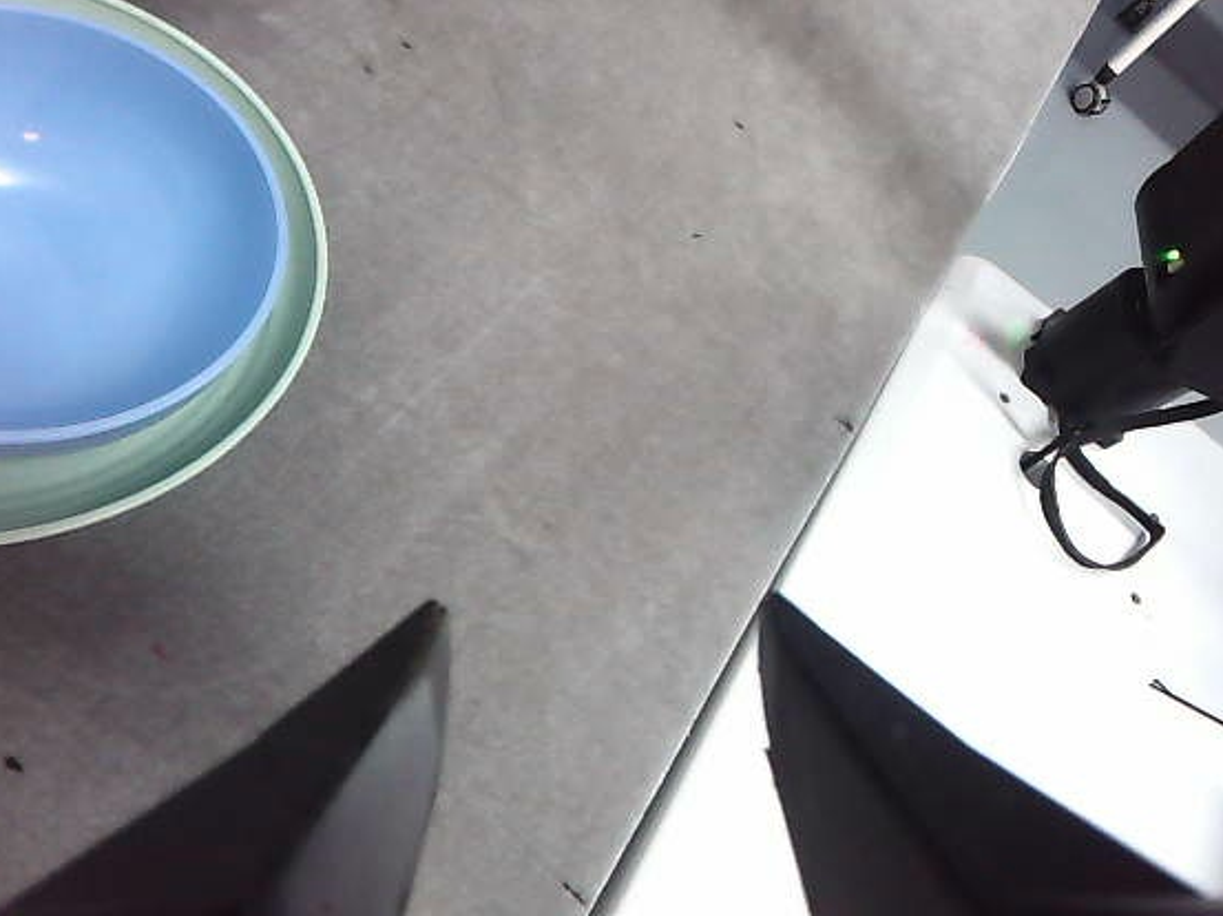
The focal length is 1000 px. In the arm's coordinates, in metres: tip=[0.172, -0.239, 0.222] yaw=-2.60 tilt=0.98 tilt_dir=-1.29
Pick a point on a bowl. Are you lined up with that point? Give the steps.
Bowl: pixel (60, 217)
Going straight down, the gripper lands at: (356, 863)
Offset right in the picture ≈ -0.119 m
Offset up in the picture ≈ 0.176 m
Picture right, in the arm's axes = (cos(yaw), sin(yaw)) = (cos(-2.60), sin(-2.60)) = (-0.857, -0.516)
Picture up, in the arm's axes = (-sin(yaw), cos(yaw)) = (0.516, -0.857)
Move = offset right · picture right + offset up · picture up = -0.119 · (-0.857, -0.516) + 0.176 · (0.516, -0.857) = (0.193, -0.089) m
Target = tip + move = (0.172, -0.239) + (0.193, -0.089) = (0.365, -0.328) m
Length of the move = √(0.193² + (-0.089)²) = 0.213 m
Lined up (within 0.02 m)? 0.213 ≥ 0.02, so no
